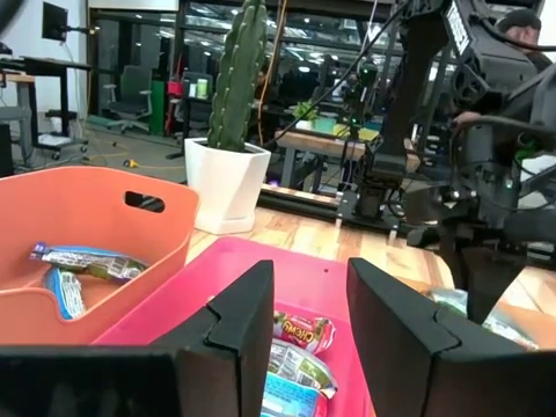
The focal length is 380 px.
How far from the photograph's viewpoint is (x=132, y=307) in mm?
324

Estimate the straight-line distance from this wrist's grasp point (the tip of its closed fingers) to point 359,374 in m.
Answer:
0.293

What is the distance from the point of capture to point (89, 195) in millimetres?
484

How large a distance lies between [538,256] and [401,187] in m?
0.328

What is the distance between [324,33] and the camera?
4065mm

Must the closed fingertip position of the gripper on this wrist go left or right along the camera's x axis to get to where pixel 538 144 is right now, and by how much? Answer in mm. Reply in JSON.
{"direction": "right", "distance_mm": 211}

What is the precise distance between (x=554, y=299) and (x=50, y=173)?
79.1 centimetres

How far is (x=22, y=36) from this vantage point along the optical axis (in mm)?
3842

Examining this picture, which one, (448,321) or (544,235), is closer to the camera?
(448,321)

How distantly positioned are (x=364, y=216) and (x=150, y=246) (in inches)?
18.84

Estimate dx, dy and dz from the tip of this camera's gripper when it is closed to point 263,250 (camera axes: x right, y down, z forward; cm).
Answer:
(-2.9, 3.2, 35.5)

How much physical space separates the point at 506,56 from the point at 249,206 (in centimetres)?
44.7

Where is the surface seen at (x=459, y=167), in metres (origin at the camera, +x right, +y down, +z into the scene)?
(0.175, -0.040, 0.361)

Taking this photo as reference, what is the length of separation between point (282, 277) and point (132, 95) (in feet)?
16.611

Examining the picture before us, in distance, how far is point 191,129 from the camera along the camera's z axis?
4.674 metres

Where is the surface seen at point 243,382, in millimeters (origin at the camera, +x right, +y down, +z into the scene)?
(-6, 29, 63)

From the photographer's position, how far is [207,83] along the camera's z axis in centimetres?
446.0

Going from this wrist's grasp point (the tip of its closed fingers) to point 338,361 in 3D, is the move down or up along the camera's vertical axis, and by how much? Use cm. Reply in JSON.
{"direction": "down", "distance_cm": 13.6}

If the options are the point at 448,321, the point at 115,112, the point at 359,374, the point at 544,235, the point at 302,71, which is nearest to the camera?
the point at 448,321

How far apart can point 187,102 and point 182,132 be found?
1.414 ft

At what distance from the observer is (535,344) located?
0.377 m

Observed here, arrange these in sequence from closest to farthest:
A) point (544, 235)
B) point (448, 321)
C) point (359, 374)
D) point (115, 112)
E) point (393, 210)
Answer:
1. point (448, 321)
2. point (544, 235)
3. point (359, 374)
4. point (393, 210)
5. point (115, 112)

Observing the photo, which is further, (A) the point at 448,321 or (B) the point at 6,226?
(B) the point at 6,226

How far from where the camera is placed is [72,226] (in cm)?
48.2

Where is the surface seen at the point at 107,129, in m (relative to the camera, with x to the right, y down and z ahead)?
(-2.235, -1.038, 4.901)

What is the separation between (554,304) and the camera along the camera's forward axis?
0.609 meters

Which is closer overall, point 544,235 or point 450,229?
point 544,235
